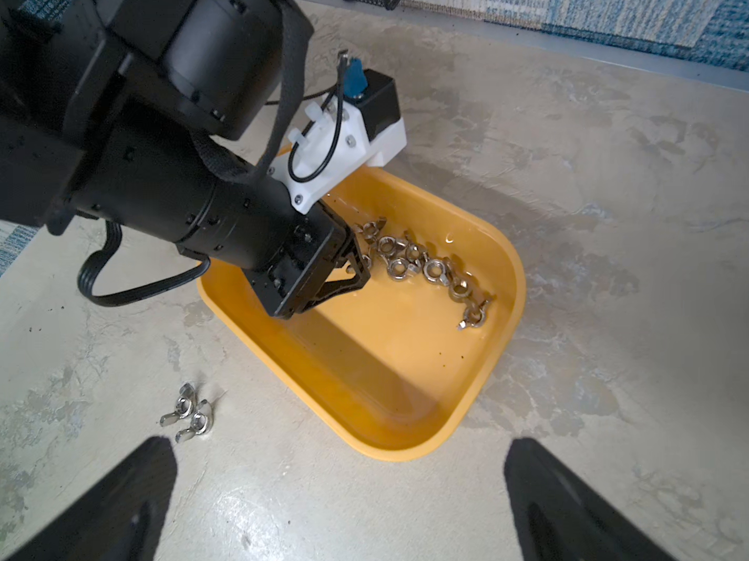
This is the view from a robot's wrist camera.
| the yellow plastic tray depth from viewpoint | 0.296 m |
